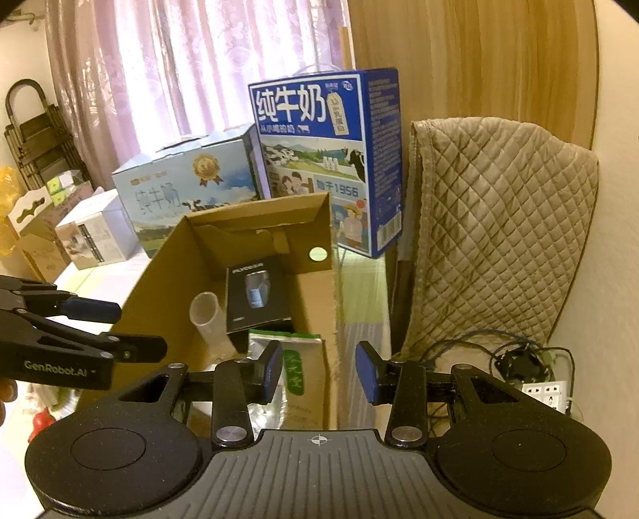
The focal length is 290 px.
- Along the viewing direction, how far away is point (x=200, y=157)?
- I'd estimate 16.8 inches.
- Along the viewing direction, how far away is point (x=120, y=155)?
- I'd estimate 54.5 inches.
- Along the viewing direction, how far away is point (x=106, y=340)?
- I'd estimate 5.3 inches.
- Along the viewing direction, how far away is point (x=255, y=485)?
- I'd estimate 1.7 inches.
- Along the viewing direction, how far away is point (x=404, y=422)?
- I'd estimate 2.4 inches.
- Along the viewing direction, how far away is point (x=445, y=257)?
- I'd estimate 20.6 inches.
